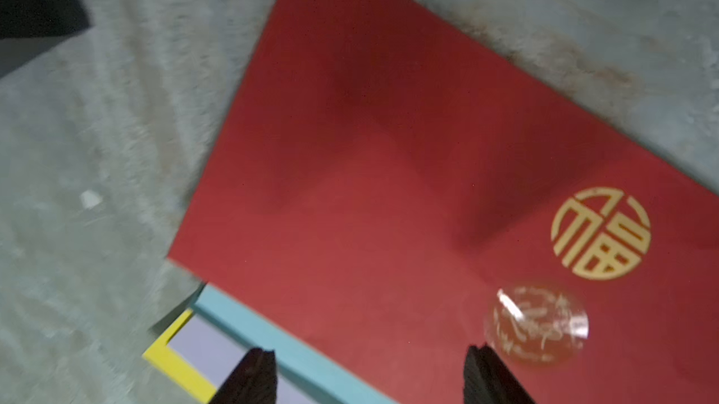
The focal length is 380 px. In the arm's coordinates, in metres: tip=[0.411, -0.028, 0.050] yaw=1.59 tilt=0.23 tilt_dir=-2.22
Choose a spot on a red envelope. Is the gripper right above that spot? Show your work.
Red envelope: at (397, 169)
Spot straight below the gripper: (387, 262)
Offset right in the picture ≈ 0.003 m
Offset up in the picture ≈ 0.033 m
Picture right, in the arm's axes = (cos(yaw), sin(yaw)) = (cos(1.59), sin(1.59)) = (-0.019, 1.000)
Picture up, in the arm's axes = (-sin(yaw), cos(yaw)) = (-1.000, -0.019)
Move = offset right × picture right + offset up × picture up = 0.003 × (-0.019, 1.000) + 0.033 × (-1.000, -0.019) = (-0.033, 0.002) m
Goal = tip + move = (0.411, -0.028) + (-0.033, 0.002) = (0.378, -0.026) m
Distance to move = √((-0.033)² + 0.002²) = 0.033 m
Lined up (within 0.02 m)? 0.033 ≥ 0.02, so no
